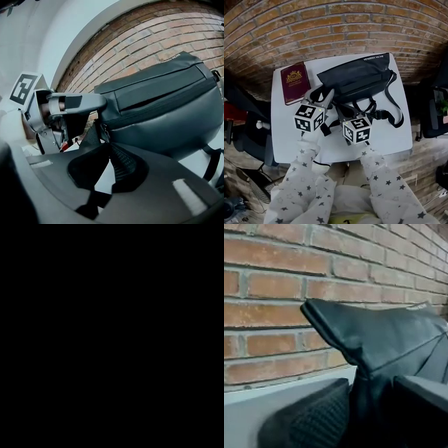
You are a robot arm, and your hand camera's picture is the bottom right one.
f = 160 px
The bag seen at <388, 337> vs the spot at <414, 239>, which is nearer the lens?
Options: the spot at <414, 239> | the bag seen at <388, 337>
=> the bag seen at <388, 337>
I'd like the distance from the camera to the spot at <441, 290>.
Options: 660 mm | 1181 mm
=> 660 mm
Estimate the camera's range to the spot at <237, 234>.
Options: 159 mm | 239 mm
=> 239 mm
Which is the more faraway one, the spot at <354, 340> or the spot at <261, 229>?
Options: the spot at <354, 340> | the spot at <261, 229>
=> the spot at <261, 229>
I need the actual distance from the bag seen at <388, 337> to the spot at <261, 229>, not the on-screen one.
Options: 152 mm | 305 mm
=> 305 mm
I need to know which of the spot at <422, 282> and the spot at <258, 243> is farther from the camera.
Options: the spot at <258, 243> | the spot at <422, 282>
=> the spot at <422, 282>
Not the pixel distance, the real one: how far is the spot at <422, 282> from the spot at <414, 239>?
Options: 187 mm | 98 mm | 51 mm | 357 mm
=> 187 mm
